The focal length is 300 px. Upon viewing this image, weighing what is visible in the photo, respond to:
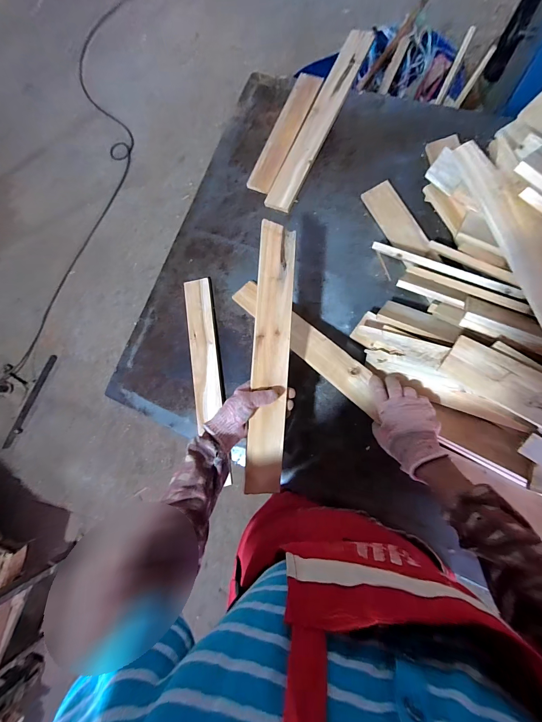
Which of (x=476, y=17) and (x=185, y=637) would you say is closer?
(x=185, y=637)

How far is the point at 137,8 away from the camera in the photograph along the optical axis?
1677 millimetres

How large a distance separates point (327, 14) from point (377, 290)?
1.78m

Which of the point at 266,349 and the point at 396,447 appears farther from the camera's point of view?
the point at 266,349

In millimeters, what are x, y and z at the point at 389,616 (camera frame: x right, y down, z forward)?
(83, 180, 210)

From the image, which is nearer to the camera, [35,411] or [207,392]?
[207,392]

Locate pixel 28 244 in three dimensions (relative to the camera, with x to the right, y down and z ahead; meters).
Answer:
(-1.326, -0.638, 1.635)

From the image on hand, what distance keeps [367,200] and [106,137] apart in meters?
1.61

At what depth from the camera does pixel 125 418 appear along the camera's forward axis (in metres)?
1.51

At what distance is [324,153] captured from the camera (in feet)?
2.52

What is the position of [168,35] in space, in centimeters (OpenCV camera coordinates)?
(-55.5, -175.7, 161.1)

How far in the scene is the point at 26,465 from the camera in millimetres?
1512

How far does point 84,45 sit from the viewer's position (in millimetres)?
1675

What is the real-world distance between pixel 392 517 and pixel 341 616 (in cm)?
46.4

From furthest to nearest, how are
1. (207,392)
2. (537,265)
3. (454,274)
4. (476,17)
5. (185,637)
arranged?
(476,17), (207,392), (454,274), (537,265), (185,637)

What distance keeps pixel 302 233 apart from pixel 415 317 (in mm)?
339

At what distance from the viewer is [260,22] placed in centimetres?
155.8

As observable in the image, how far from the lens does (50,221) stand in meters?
1.61

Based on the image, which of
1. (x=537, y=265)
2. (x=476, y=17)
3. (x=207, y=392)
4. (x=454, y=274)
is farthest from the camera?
(x=476, y=17)

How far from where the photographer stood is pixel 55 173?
1.57 m

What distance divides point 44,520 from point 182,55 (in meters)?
2.47

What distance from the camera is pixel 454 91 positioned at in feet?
3.14

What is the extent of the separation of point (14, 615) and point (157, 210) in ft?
6.10
